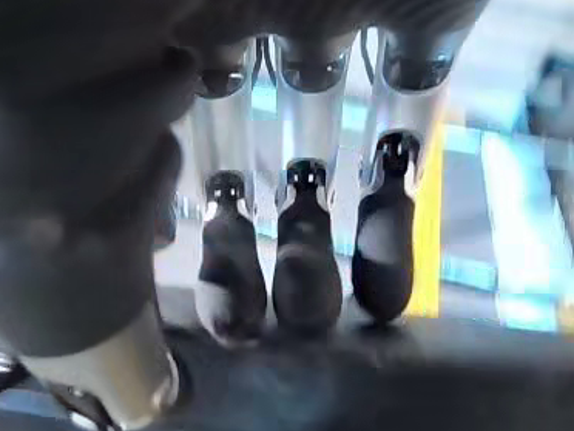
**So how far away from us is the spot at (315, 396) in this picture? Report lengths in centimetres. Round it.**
11

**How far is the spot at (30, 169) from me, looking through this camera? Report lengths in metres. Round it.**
0.04

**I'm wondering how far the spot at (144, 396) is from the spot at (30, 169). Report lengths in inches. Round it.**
2

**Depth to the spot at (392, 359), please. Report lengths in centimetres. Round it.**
11

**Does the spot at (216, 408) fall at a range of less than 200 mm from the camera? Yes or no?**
Yes

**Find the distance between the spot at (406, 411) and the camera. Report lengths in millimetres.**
110

